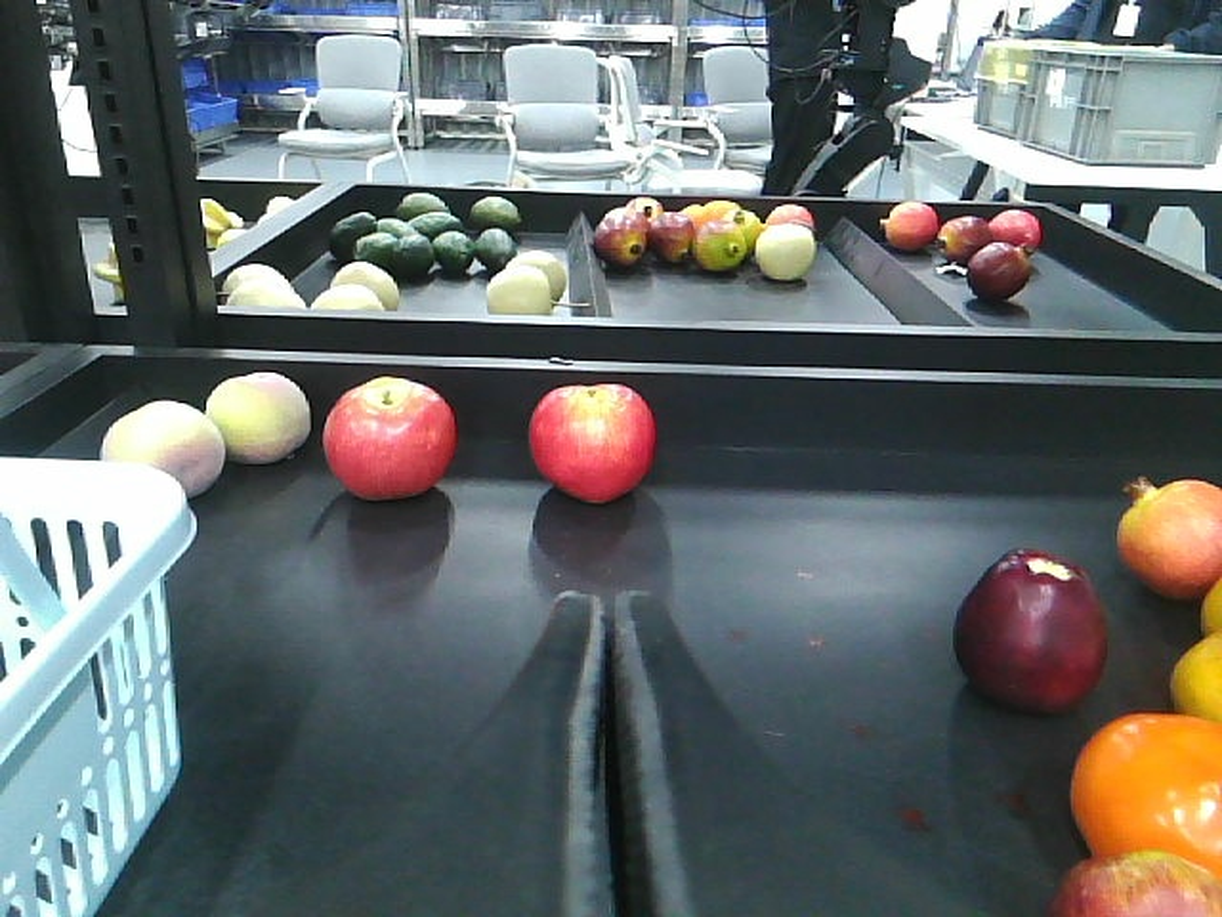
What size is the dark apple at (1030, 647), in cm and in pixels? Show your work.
Physical size ≈ 8.6 cm
Endpoints: (1030, 551), (1030, 713)
Size in pixels = 713 − 551 = 162 px
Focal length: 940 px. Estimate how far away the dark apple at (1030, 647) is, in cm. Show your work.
Depth = focal length × physical size / size in pixels = 940 × 8.6 / 162 = 49.9 cm
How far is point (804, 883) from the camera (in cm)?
6.1
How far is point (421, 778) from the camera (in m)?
0.471
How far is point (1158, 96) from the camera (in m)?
2.013
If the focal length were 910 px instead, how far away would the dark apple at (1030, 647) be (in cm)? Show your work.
Depth = focal length × physical size / size in pixels = 910 × 8.6 / 162 = 48.3 cm
